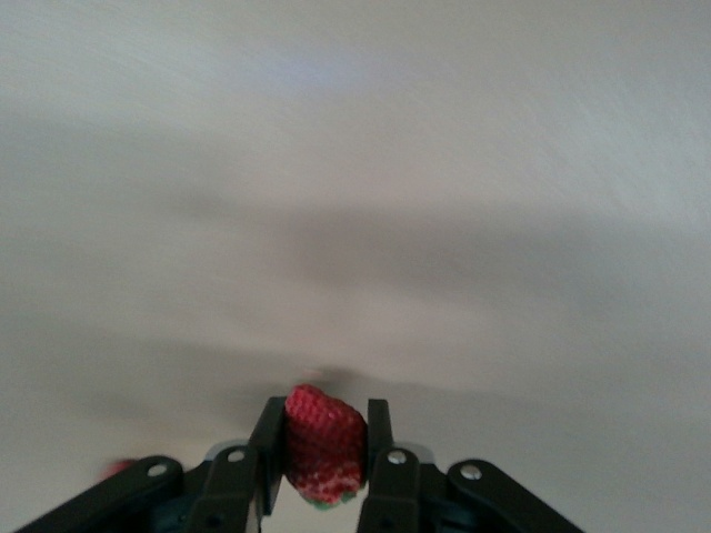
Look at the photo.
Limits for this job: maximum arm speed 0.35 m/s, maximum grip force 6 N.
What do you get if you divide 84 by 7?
84 divided by 7 is 12.
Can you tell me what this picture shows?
A black two-fingered gripper is holding a red fruit with a bumpy surface above a blurry, pale grey surface, with another bit of red partly hidden behind the left side of the gripper.
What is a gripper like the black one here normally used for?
It is used to grasp, hold and move objects.
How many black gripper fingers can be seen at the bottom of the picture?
There are two black gripper fingers.
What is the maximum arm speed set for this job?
0.35 m/s
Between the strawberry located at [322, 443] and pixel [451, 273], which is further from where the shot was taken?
Pixel [451, 273].
